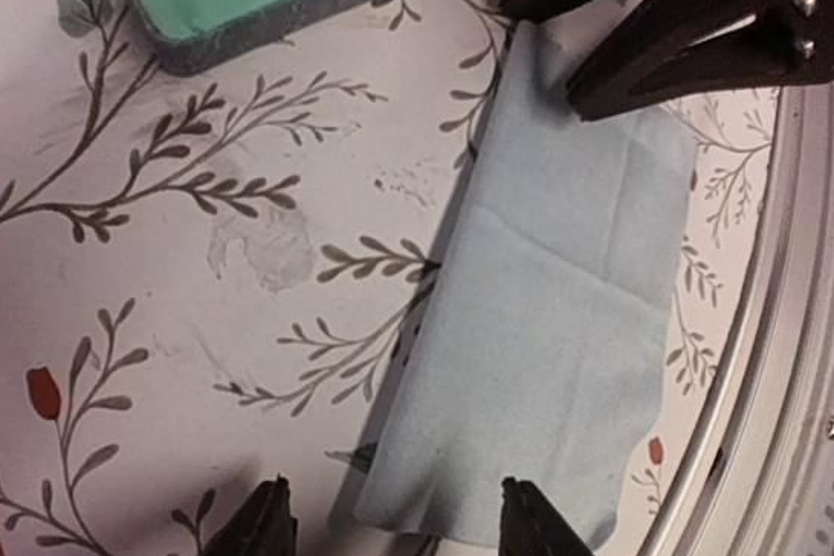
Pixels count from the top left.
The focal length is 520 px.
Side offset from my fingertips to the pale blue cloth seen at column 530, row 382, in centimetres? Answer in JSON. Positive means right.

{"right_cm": 3.2}

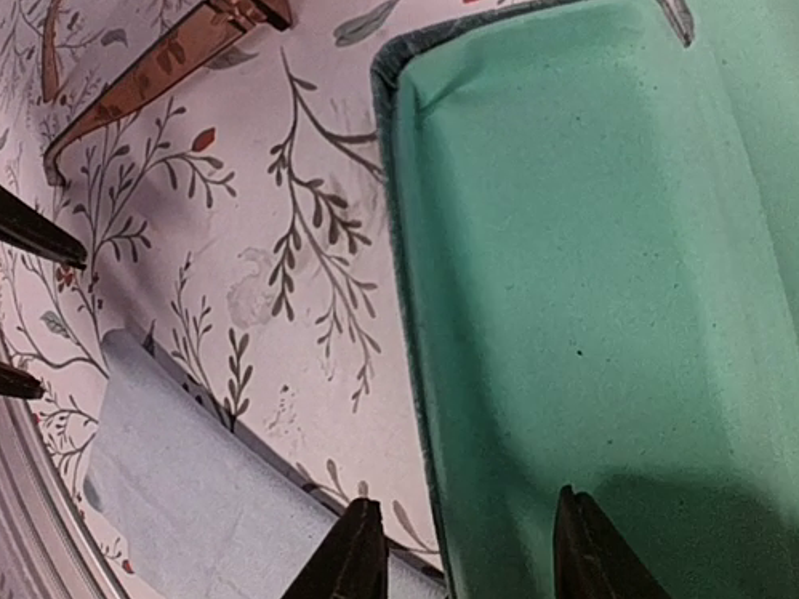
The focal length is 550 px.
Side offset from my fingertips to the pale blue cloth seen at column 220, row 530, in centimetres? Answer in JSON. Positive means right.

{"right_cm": -7.3}

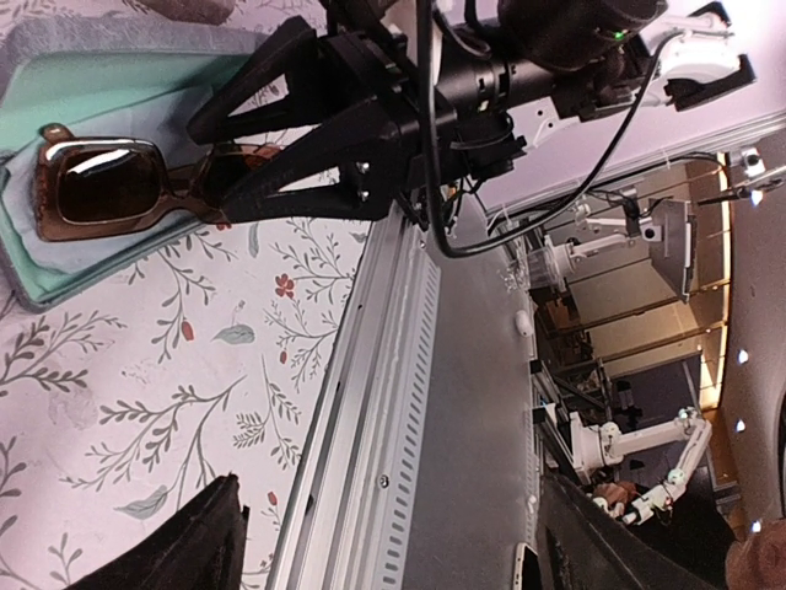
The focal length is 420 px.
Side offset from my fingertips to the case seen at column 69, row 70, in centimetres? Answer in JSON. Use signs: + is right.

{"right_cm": -11.2}

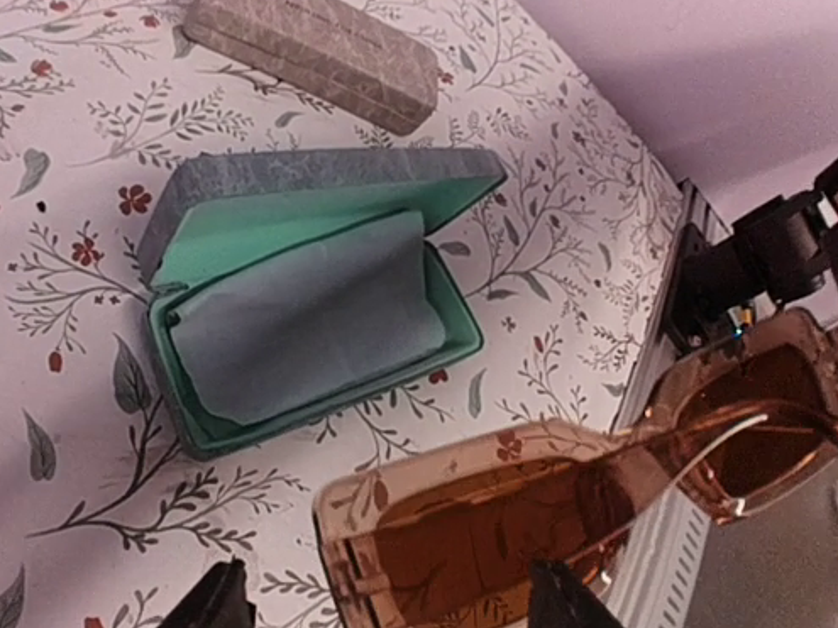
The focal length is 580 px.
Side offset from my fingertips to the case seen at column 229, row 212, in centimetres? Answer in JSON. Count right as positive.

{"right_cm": -5.1}

